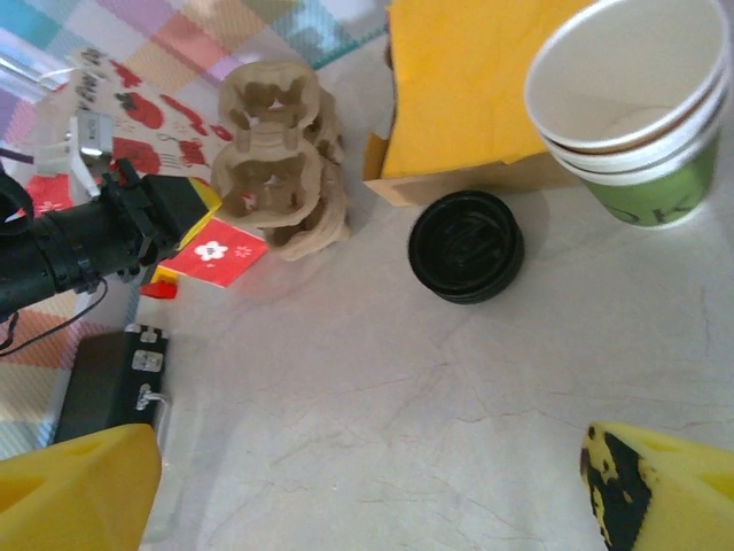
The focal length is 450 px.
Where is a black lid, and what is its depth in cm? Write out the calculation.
Position in the image: (467, 246)
Endpoints: (415, 274), (516, 223)
Size in pixels = √((516 − 415)² + (274 − 223)²) = 113 px
Real size ≈ 8.9 cm
Distance = focal length × real size ÷ size in pixels = 450 × 8.9 ÷ 113 = 35.4 cm
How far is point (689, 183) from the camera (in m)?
0.25
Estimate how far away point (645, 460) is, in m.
0.07
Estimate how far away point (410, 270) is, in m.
0.44
